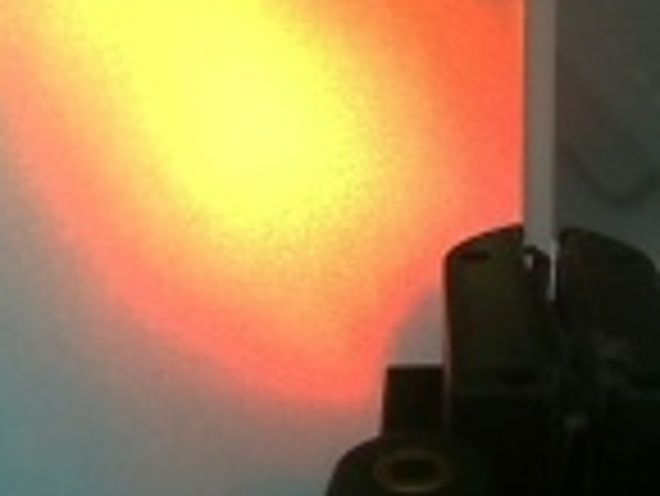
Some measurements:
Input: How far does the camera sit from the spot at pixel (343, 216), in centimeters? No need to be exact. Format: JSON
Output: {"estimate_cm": 10}
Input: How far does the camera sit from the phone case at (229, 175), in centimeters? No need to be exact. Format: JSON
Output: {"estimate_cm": 10}
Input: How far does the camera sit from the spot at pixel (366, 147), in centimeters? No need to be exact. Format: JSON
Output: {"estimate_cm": 10}
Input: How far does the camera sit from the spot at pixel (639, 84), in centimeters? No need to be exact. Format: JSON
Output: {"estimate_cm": 19}
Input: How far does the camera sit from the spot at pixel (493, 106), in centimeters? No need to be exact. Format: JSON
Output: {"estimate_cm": 10}
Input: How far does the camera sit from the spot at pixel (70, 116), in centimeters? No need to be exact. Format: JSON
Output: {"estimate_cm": 10}
